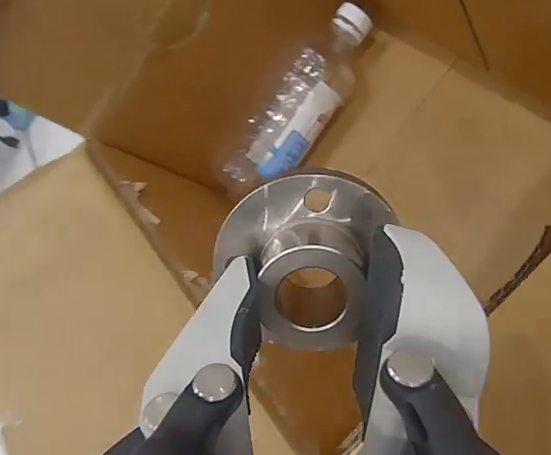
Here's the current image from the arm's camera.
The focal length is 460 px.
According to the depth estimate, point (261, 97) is 41.8 centimetres from the camera.
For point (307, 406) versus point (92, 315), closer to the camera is point (307, 406).
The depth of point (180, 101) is 38.9 centimetres.
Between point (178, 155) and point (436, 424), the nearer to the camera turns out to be point (436, 424).
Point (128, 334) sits 25.7 centimetres from the camera.
